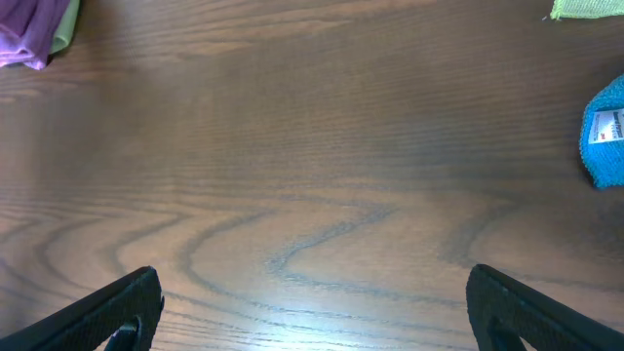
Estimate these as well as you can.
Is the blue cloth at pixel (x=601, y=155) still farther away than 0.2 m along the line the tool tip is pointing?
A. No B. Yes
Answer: A
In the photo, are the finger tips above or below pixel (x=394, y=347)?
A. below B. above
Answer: B
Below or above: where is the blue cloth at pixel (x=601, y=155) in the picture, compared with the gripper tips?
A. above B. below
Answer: A
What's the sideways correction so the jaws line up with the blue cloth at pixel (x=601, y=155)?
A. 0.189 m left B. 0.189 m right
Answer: B
